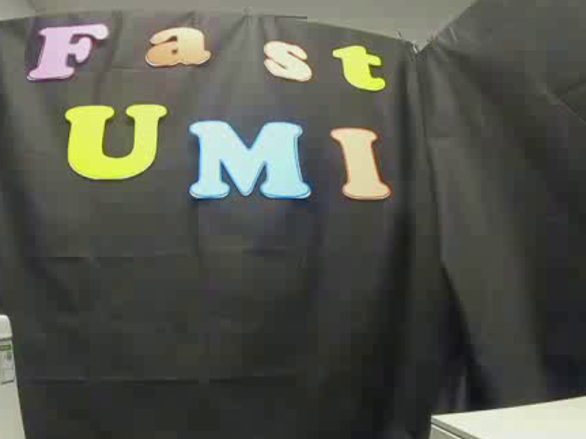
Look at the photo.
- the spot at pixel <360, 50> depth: 155.7 centimetres.
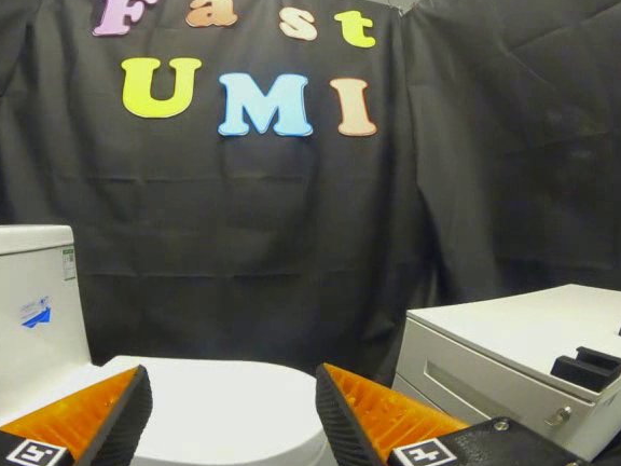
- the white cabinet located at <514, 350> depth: 38.9 centimetres.
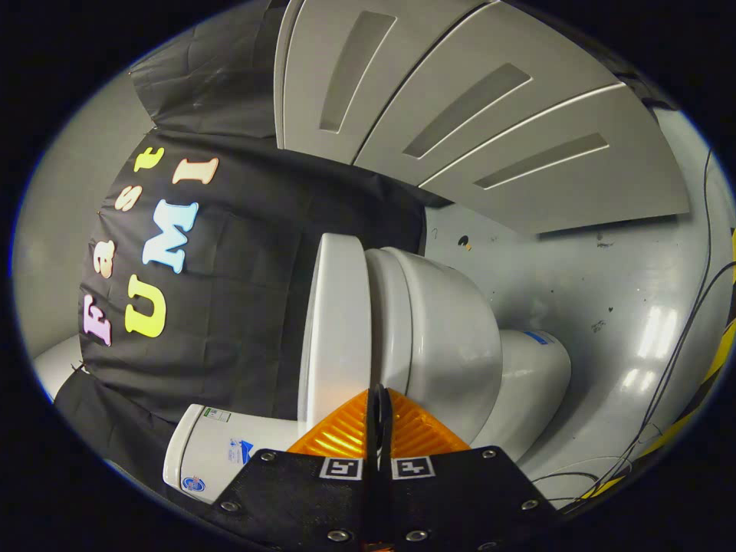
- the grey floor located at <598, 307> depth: 31.7 centimetres.
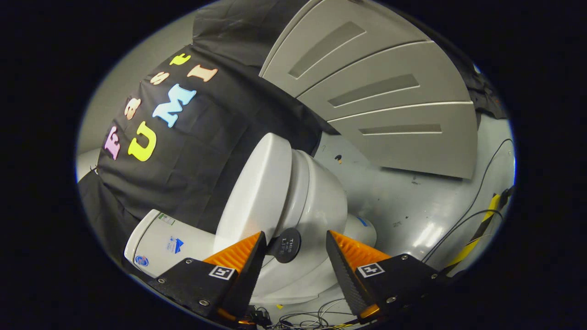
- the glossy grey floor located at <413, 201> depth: 38.7 centimetres.
